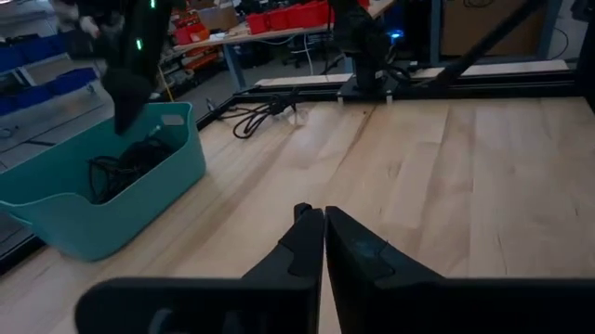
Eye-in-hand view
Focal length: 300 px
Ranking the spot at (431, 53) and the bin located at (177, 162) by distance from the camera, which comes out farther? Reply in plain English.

The farther one is the spot at (431, 53).

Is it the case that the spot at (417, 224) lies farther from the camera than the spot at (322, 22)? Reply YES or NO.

NO

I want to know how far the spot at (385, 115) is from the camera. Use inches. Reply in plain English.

The depth is 23.0 in.

